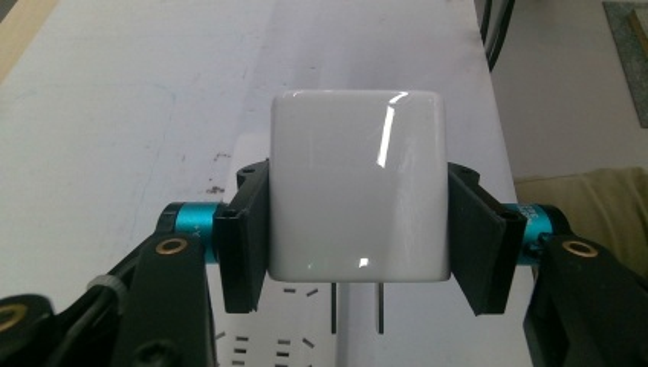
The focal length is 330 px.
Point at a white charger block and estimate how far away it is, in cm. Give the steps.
Pixel: (358, 164)
Endpoints: (359, 90), (359, 280)
Span in pixels = 280 − 90 = 190 px
Real span ≈ 5.3 cm
Depth = focal length × real span ÷ span in pixels = 330 × 5.3 ÷ 190 = 9.2 cm
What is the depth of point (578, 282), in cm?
6.1
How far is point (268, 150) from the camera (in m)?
0.253
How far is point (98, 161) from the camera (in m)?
0.295
